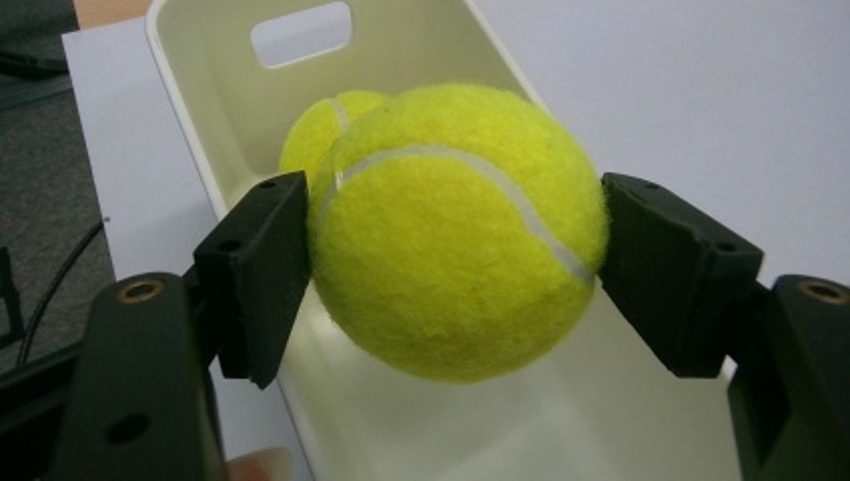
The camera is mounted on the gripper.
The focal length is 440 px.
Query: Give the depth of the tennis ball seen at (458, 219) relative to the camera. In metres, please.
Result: The tennis ball seen at (458, 219) sits about 0.086 m away.
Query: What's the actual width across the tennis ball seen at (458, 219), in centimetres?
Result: 6.7 cm
